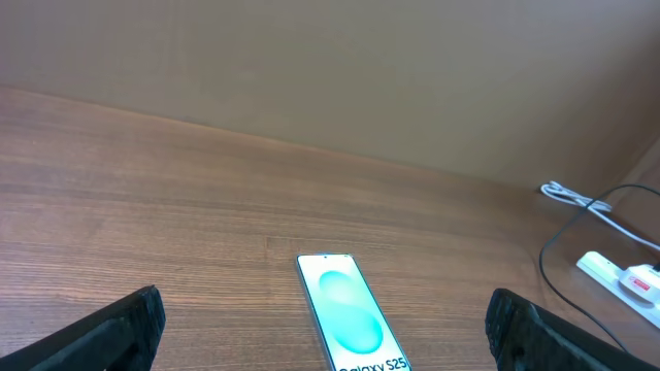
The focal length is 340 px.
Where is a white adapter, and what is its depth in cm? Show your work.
Pixel: (633, 283)
Edge pixels: (617, 296), (641, 265)
Span in the image = sqrt((641 - 617)^2 + (296 - 265)^2) = 39 px
Physical span: about 5.8 cm
Depth = focal length * physical span / span in the image = 340 * 5.8 / 39 = 50.6 cm
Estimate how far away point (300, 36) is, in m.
0.538
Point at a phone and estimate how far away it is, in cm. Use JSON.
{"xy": [363, 348], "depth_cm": 28.4}
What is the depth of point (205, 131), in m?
0.562
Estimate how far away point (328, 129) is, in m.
0.639
